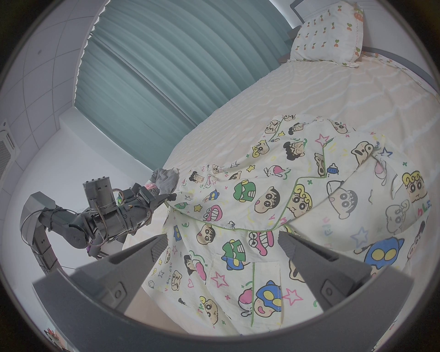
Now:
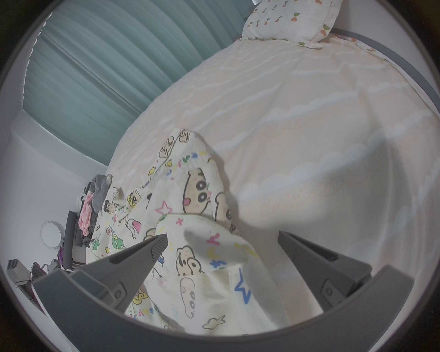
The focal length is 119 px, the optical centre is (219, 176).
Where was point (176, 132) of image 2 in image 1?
[278, 117]
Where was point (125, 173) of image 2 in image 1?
[210, 157]
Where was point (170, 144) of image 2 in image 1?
[275, 124]
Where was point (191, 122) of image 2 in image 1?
[288, 112]
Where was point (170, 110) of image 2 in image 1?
[252, 111]
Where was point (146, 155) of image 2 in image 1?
[243, 137]
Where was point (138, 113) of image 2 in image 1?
[195, 124]
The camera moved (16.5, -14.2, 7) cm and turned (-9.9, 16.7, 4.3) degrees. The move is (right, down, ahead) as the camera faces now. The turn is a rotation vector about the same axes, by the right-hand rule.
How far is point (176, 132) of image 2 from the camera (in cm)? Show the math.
Same point in image 1: (278, 117)
Lens distortion: too large to triangulate
Depth ~ 24.8 cm
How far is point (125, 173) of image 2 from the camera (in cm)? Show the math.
Same point in image 1: (210, 157)
Lens distortion: too large to triangulate
Depth ~ 37.0 cm
